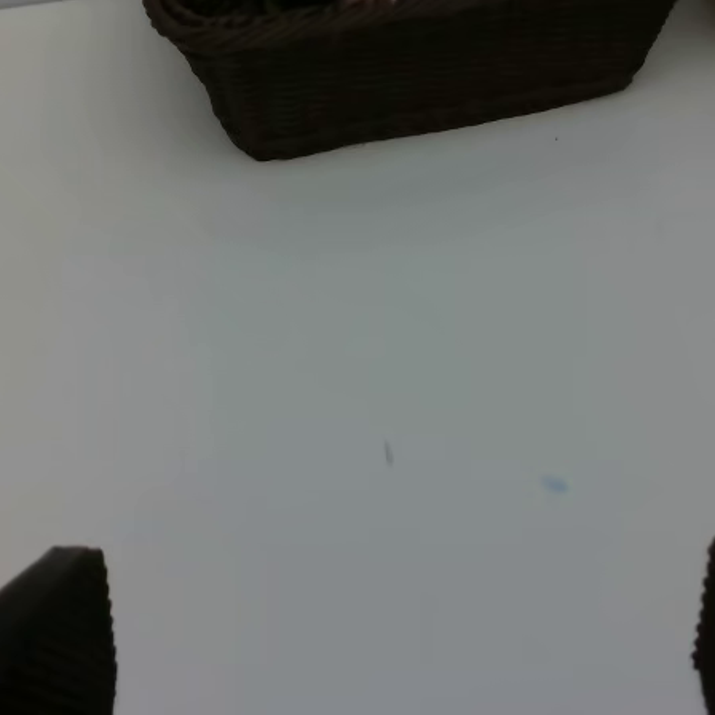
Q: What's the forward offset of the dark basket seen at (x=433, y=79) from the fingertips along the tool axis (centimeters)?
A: Around 39.8 centimeters forward.
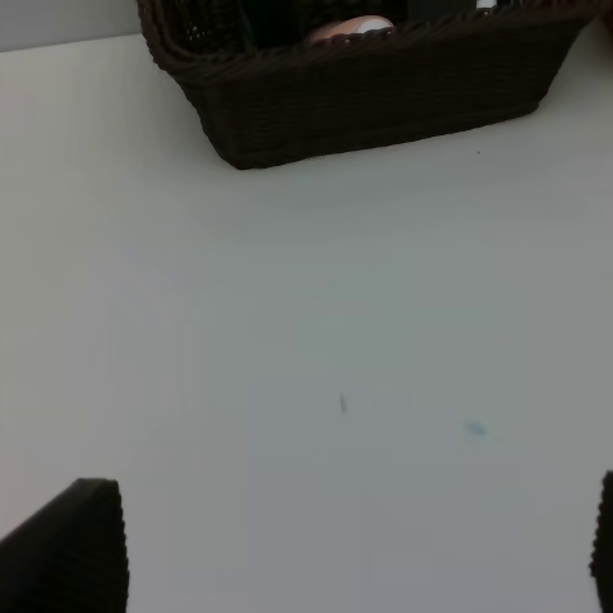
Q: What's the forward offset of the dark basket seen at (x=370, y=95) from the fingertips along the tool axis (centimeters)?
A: Around 39.0 centimeters forward.
